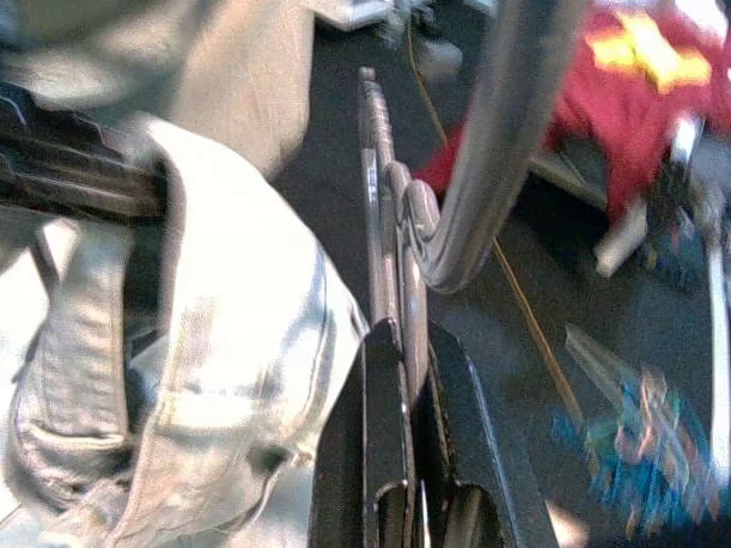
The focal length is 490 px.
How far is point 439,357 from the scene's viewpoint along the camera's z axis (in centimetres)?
8.3

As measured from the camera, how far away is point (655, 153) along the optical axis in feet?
3.444

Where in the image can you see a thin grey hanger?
(382, 165)

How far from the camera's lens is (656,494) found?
3.153 feet

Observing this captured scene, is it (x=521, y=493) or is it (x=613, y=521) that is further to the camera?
(x=613, y=521)

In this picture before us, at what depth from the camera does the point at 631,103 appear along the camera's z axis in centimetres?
107.8

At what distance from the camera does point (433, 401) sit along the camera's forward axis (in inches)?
2.97

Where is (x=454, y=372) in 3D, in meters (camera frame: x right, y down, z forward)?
(0.014, 0.016, 0.079)

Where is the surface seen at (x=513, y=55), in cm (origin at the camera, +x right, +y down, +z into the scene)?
(1.8, -2.7, 6.0)

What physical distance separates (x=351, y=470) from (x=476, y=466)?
17mm

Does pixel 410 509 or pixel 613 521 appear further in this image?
pixel 613 521

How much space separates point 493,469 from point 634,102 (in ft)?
4.061

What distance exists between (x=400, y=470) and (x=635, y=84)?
1.288m

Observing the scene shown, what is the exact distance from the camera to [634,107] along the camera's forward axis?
42.27 inches

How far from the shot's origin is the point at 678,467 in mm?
1007

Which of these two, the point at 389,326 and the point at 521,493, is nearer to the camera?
the point at 521,493

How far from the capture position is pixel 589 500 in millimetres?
935
